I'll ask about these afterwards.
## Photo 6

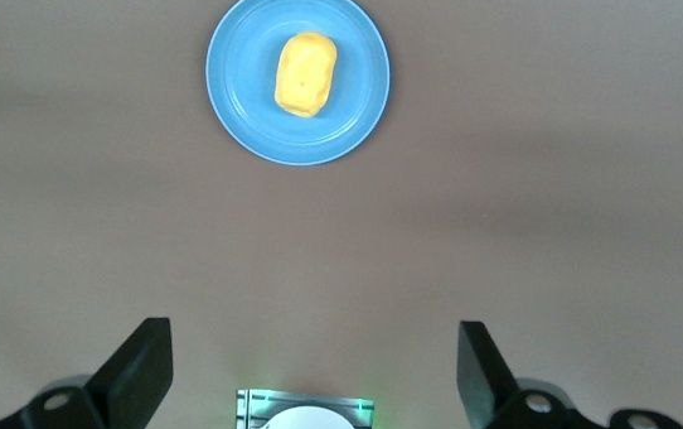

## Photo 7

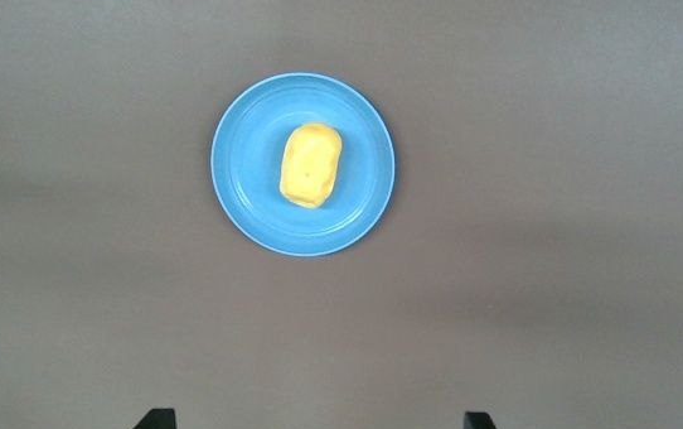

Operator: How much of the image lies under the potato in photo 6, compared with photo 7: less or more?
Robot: More
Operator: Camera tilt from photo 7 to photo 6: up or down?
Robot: Down
